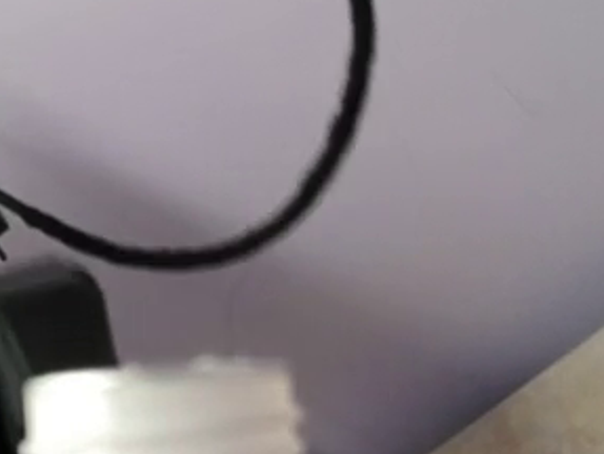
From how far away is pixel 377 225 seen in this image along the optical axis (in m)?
0.737

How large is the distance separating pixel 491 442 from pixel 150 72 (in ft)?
1.079

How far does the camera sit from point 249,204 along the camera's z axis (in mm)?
716

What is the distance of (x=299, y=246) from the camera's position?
0.730 metres

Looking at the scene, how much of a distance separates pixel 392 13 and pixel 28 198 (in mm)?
269

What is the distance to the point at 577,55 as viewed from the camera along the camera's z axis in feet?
2.409

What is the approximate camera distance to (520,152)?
0.744 meters

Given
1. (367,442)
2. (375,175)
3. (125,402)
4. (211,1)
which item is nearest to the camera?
(125,402)

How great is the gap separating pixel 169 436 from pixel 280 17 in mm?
628

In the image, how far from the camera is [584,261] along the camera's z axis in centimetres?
77.5

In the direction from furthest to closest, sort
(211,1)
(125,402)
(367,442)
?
(367,442) > (211,1) > (125,402)

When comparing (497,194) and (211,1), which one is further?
(497,194)

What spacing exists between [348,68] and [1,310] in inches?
21.43

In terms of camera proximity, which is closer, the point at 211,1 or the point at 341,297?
the point at 211,1

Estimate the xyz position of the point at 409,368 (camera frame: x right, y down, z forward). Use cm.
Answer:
(7.7, 10.1, 76.9)

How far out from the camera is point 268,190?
2.348 ft

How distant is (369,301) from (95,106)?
232 millimetres

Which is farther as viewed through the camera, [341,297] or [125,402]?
[341,297]

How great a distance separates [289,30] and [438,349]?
0.253 metres

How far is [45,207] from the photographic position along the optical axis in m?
0.690

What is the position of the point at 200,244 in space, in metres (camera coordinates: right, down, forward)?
(-0.067, 0.012, 0.717)

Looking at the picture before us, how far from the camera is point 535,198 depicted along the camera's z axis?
2.477 feet

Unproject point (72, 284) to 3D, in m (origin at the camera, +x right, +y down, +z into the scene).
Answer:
(-0.041, 0.011, 0.189)
